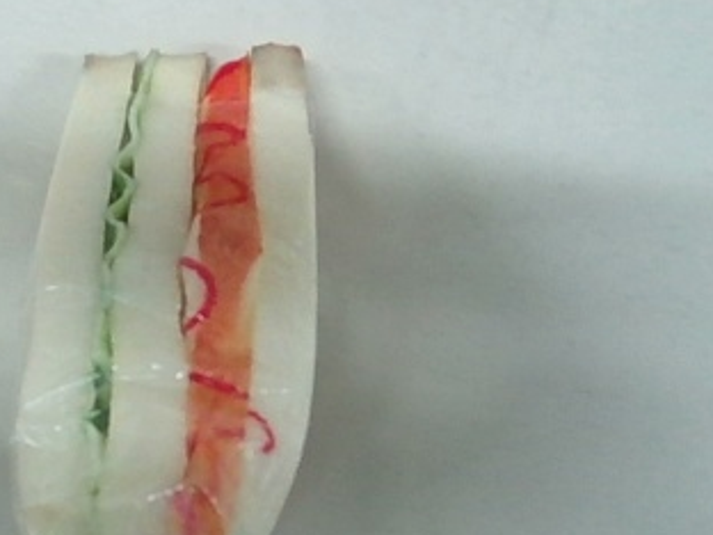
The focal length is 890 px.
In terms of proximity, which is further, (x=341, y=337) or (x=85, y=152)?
(x=341, y=337)

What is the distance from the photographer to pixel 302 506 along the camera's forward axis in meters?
0.236

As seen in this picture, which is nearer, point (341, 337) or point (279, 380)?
point (279, 380)

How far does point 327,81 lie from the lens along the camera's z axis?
0.670ft

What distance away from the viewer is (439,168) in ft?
0.702

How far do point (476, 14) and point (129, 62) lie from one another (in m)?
0.078

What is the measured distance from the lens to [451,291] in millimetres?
223

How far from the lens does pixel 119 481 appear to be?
121mm

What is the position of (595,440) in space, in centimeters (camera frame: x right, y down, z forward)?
(6.1, 4.5, 24.1)

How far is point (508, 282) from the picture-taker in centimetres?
22.5

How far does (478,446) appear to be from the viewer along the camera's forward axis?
237 millimetres

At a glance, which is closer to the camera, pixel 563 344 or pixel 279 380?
pixel 279 380

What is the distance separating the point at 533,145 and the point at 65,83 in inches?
4.29

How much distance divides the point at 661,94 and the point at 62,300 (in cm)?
14.8

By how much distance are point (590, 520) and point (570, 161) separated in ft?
0.323

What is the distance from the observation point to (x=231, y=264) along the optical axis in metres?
0.142

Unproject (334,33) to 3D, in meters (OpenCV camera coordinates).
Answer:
(-0.005, -0.052, 0.202)

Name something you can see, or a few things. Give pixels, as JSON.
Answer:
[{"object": "clear-wrapped triangular white-bread sandwich", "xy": [165, 353]}]
